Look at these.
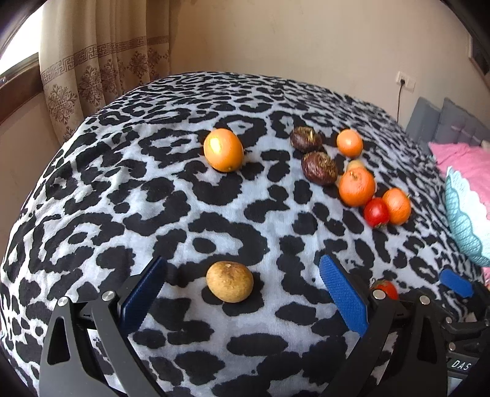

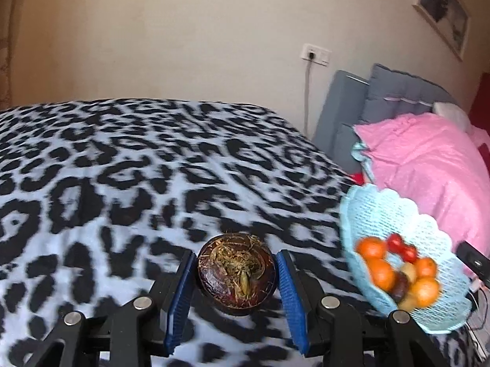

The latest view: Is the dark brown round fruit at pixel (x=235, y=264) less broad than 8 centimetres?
yes
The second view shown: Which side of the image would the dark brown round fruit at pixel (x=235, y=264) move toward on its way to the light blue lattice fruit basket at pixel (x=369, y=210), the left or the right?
right
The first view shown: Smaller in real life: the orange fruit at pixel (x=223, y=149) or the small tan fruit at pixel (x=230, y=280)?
the small tan fruit
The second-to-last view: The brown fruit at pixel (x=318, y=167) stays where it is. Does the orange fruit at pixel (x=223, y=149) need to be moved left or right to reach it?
right
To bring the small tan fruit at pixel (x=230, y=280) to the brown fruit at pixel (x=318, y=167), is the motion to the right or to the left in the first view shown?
right
